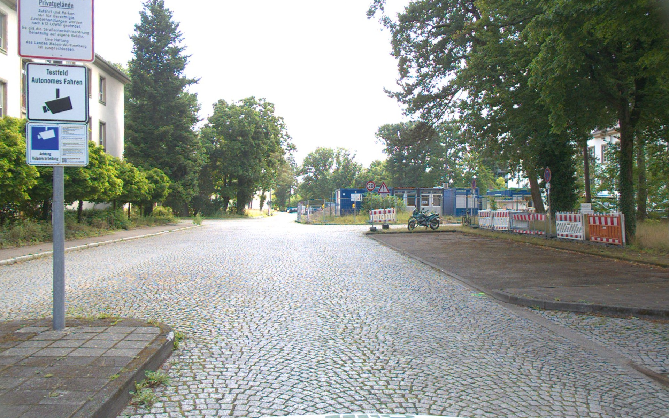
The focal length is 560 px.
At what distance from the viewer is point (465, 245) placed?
22513 mm

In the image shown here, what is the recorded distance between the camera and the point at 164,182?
4186cm

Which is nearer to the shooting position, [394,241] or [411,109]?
[394,241]

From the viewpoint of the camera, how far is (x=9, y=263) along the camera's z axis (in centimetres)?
1665

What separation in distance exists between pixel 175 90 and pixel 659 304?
1666 inches

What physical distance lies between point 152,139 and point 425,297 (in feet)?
128

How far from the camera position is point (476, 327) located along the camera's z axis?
25.0 ft

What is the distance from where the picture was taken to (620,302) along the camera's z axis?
345 inches

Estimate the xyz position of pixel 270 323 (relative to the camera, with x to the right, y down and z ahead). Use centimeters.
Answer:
(-91, 147, 733)

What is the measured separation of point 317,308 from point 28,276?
7943mm

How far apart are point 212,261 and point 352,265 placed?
3.86 meters

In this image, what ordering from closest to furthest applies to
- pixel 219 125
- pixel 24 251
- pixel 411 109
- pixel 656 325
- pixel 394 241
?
pixel 656 325 < pixel 24 251 < pixel 394 241 < pixel 411 109 < pixel 219 125

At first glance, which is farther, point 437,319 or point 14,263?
point 14,263

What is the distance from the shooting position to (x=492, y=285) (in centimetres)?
1180

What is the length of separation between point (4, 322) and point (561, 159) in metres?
28.7

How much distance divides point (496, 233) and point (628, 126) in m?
10.1

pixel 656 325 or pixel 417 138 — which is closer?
pixel 656 325

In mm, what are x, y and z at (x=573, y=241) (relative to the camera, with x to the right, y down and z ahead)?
(9003, 1307, 21672)

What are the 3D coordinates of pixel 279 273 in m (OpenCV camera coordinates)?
(-1.38, 1.49, 12.89)

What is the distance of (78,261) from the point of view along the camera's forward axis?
16810 mm

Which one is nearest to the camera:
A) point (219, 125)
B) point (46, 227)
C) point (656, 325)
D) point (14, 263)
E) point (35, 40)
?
point (35, 40)

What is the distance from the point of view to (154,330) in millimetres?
5920

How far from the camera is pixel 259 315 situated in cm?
789
